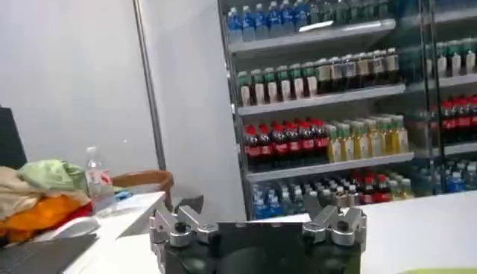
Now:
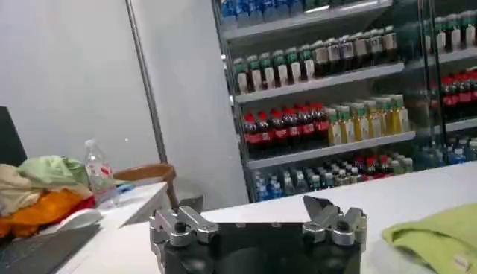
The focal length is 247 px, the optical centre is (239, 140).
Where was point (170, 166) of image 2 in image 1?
[168, 173]
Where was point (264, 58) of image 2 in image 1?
[268, 72]
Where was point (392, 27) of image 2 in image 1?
[394, 50]
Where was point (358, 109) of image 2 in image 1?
[359, 127]
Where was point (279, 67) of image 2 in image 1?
[283, 82]
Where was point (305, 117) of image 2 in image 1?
[306, 132]
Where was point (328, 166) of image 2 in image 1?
[326, 182]
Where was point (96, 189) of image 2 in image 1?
[94, 196]
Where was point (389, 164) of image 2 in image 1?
[387, 183]
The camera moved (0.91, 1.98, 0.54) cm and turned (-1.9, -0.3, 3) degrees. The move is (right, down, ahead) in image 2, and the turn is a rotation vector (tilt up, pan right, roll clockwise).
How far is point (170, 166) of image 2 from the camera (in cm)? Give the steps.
In image 1: (168, 173)
Lens distortion: small
Without the rotation = (168, 173) rotated by (1.9, 0.3, -3) degrees = (171, 168)
Disparity in y = 168 - 166 = 2 px, too small to triangulate
Estimated depth ≈ 155.3 cm
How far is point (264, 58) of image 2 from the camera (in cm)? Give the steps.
In image 1: (268, 72)
Lens distortion: small
Without the rotation = (268, 72) rotated by (1.9, 0.3, -3) degrees = (266, 62)
Disparity in y = 62 - 58 = 4 px, too small to triangulate
Estimated depth ≈ 128.9 cm
